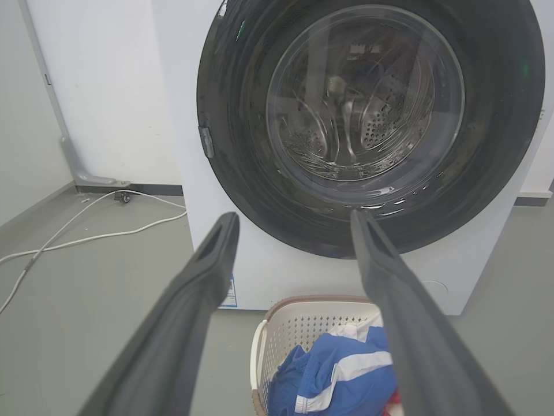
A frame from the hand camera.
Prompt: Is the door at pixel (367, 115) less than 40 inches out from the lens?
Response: Yep.

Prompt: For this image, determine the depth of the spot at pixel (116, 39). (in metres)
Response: 0.948

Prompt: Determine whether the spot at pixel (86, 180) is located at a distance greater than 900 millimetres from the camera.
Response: Yep.

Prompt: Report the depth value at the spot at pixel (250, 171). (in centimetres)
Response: 46.2

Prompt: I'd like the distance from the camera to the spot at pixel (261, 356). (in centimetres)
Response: 46.8

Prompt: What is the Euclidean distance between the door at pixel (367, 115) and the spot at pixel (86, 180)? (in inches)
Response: 46.4

